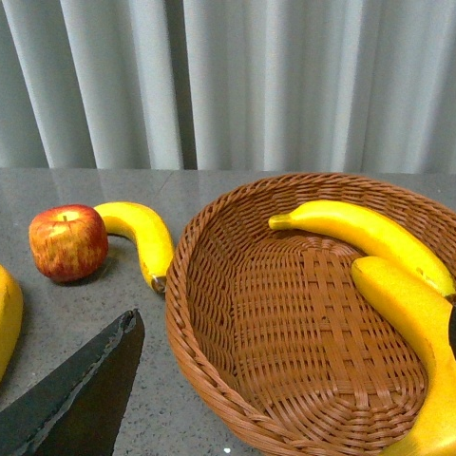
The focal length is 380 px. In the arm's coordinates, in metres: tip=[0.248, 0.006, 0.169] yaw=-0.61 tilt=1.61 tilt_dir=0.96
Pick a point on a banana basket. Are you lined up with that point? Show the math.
Banana basket: pixel (235, 209)
Going straight down, the gripper lands: below the image
Error right in the image ≈ -0.031 m
Error up in the image ≈ 0.273 m
Image right, in the arm's axes = (cos(yaw), sin(yaw)) = (cos(-0.61), sin(-0.61)) = (0.820, -0.573)
Image up, in the arm's axes = (-sin(yaw), cos(yaw)) = (0.573, 0.820)
Move = error right * image right + error up * image up = -0.031 * (0.820, -0.573) + 0.273 * (0.573, 0.820) = (0.131, 0.242) m
New position = tip + move = (0.248, 0.006) + (0.131, 0.242) = (0.379, 0.248) m
Distance to move = sqrt(0.131^2 + 0.242^2) = 0.275 m
Lined up (within 0.02 m)? 0.275 >= 0.02, so no
